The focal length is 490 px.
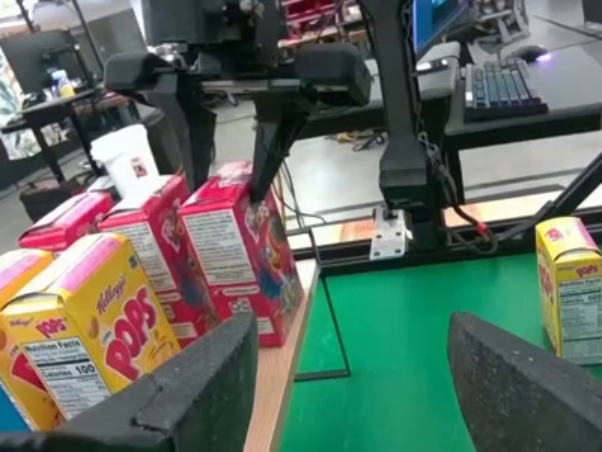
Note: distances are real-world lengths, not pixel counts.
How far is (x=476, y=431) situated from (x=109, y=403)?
6.6 cm

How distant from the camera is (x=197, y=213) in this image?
31.7 cm

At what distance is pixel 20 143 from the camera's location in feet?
15.704

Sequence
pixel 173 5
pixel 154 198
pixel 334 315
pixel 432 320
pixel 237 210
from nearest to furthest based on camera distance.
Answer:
1. pixel 173 5
2. pixel 237 210
3. pixel 154 198
4. pixel 432 320
5. pixel 334 315

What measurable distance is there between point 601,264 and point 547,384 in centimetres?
39.3

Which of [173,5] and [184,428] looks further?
[173,5]

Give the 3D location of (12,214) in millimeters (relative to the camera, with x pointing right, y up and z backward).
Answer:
(-2766, 106, -4708)

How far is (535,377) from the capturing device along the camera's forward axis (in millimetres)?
72

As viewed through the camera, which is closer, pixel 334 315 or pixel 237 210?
pixel 237 210

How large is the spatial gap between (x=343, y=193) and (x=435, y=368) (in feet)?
8.841

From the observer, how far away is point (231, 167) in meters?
0.368

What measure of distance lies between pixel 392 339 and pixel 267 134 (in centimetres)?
32.1

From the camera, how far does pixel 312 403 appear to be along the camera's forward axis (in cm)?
50.2

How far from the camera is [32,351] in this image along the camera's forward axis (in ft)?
0.828

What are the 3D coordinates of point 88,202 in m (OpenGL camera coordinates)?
(-0.171, 0.018, -0.394)

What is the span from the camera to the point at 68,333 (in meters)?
0.243

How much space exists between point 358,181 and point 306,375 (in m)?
2.817

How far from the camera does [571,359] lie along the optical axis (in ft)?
1.472

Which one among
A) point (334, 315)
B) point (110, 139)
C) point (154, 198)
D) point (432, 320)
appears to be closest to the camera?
point (154, 198)

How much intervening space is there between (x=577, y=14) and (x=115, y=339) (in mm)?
6341

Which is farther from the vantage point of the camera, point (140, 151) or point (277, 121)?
point (140, 151)

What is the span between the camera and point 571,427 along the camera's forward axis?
6.3cm

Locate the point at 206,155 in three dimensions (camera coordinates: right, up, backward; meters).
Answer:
(-0.070, 0.052, -0.370)
